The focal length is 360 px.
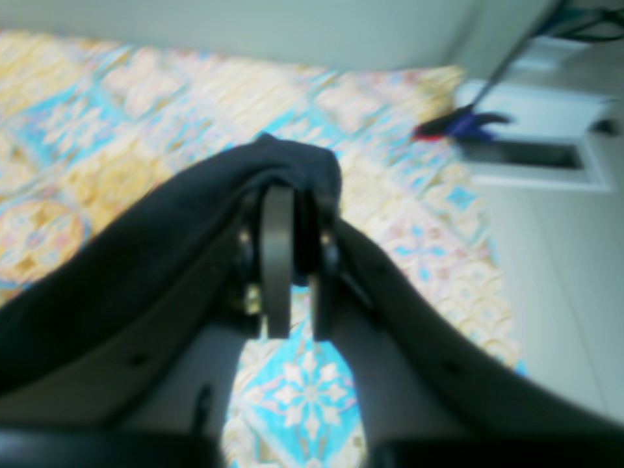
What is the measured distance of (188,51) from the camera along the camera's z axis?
17.04 inches

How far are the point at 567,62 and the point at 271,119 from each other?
532 mm

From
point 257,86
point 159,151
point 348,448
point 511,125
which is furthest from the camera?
point 511,125

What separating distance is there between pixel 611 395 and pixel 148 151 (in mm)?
523

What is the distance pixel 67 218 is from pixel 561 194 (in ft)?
1.848

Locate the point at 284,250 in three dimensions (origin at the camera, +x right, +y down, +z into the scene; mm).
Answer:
(-7, 4, 92)

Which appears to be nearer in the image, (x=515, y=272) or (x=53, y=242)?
(x=53, y=242)

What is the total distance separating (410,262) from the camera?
0.370m

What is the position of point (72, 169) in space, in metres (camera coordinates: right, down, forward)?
(-0.237, -0.064, 0.339)

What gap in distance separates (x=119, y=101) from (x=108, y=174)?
3.86 inches

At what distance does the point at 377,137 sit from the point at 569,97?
0.275 m

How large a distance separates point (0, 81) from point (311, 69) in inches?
13.94

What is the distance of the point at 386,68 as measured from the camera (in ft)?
1.611

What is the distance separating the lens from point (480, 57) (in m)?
0.504

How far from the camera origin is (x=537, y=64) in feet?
1.920

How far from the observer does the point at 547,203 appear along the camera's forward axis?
0.452 meters

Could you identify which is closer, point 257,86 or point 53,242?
point 53,242

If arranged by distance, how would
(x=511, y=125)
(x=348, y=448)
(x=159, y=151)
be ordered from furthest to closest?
(x=511, y=125) > (x=159, y=151) > (x=348, y=448)

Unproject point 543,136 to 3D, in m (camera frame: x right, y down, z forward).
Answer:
(0.320, -0.135, 0.510)

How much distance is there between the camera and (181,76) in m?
0.418

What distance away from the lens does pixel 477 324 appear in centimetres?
35.7

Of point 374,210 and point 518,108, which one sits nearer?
point 374,210

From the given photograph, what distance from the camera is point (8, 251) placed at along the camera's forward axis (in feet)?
0.973
